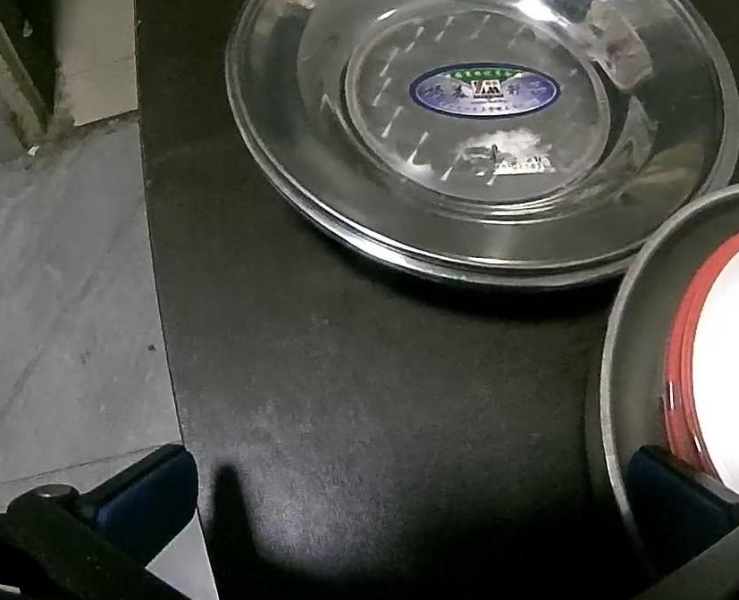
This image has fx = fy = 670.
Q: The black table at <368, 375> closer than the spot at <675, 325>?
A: No.
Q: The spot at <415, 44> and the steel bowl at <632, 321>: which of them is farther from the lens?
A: The spot at <415, 44>.
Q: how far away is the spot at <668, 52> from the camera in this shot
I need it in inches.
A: 8.0 inches.
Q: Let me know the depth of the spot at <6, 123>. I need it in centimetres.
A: 102.8 centimetres.
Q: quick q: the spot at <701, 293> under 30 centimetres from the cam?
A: Yes.
